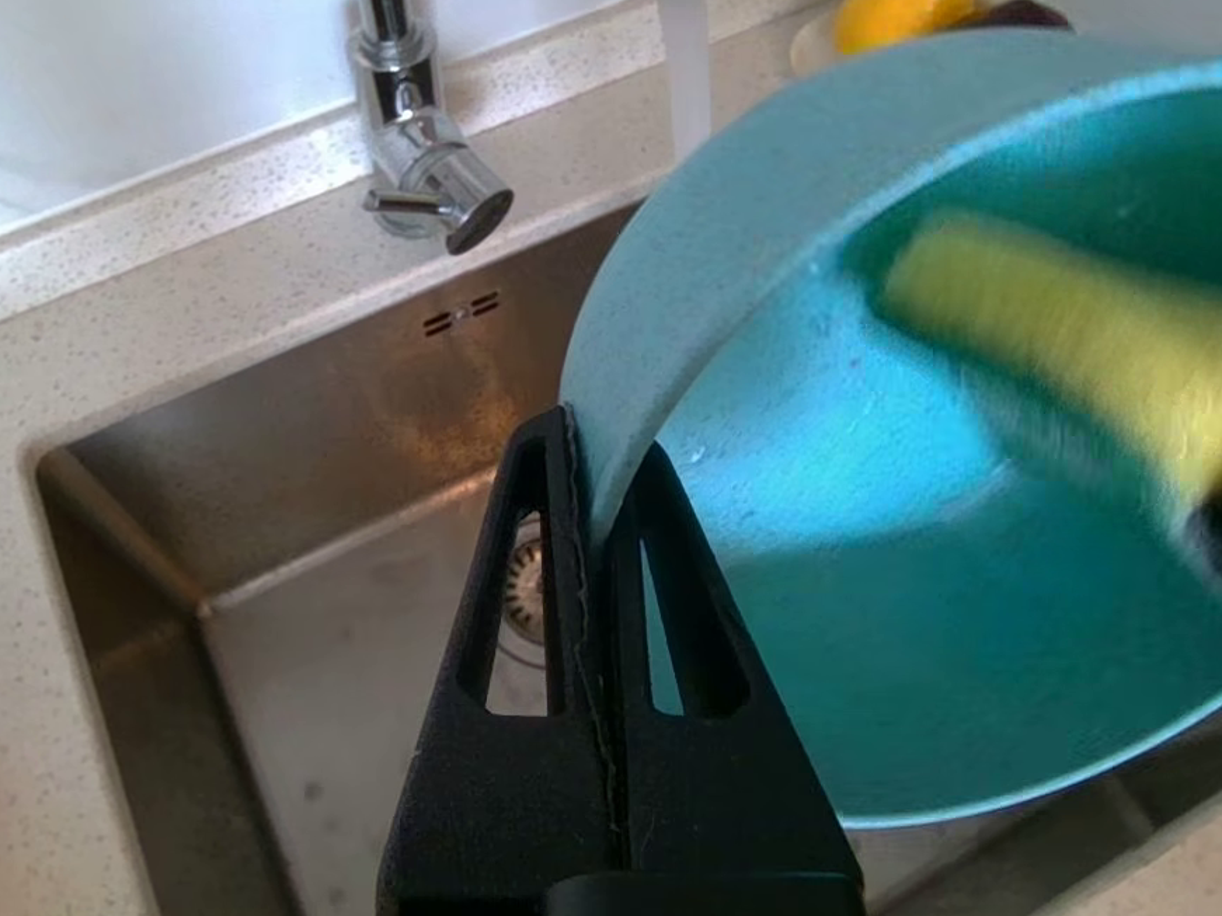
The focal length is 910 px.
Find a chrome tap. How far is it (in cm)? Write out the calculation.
Location: (437, 194)
Opposite edges: (354, 34), (464, 250)
Size in pixels = √((464 − 354)² + (250 − 34)²) = 242 px
Physical size ≈ 10.9 cm
Depth = focal length × physical size ÷ size in pixels = 910 × 10.9 ÷ 242 = 41.0 cm
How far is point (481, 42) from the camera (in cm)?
49.1
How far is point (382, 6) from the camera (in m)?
0.396
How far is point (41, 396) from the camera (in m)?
0.476
